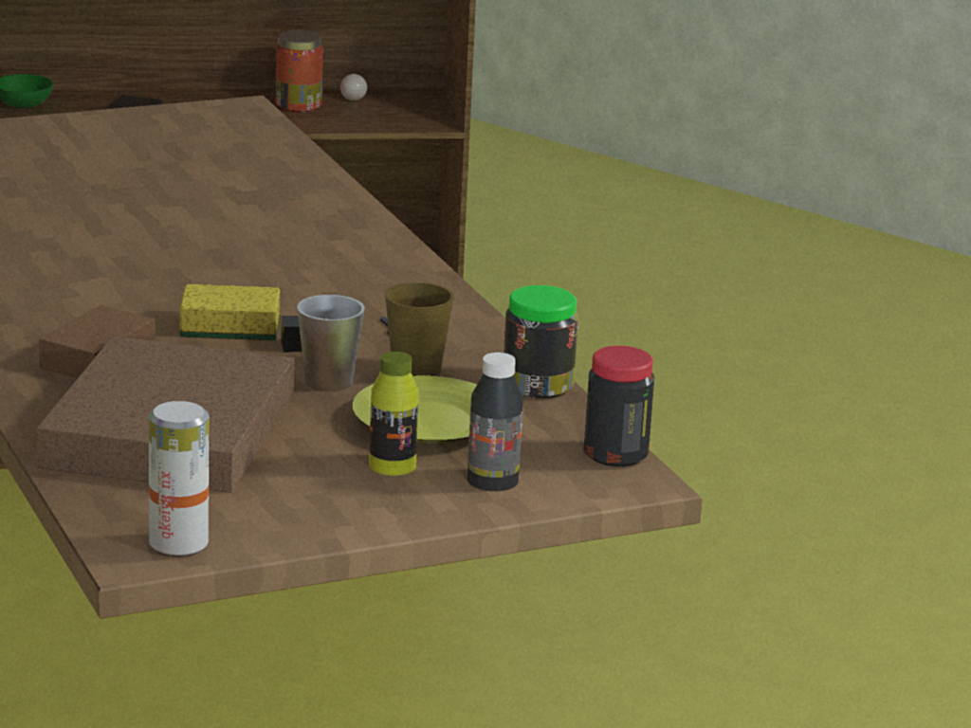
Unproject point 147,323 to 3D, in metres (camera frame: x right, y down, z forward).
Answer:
(-0.353, -0.042, 2.932)

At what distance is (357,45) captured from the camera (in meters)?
4.573

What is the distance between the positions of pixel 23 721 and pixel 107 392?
1.198 m

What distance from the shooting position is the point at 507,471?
2.674 meters

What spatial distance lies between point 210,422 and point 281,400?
0.132m

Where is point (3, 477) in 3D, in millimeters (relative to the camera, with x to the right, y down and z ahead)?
(-775, 182, 4504)

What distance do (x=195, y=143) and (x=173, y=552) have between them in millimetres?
1135

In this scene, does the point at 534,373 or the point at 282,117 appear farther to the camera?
the point at 282,117

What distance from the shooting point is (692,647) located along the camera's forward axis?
409.3 cm

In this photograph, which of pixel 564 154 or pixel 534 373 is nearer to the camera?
pixel 534 373

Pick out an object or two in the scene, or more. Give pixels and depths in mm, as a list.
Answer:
- bottle (495,427): 2651 mm

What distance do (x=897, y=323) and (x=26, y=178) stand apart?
229.6 cm

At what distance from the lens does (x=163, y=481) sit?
249.3 centimetres

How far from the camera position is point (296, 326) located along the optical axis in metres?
2.951

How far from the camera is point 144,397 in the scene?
2737 millimetres

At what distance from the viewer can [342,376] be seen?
2.870m

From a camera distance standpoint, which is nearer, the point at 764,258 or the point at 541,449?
the point at 541,449

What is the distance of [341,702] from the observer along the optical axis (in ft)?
12.807
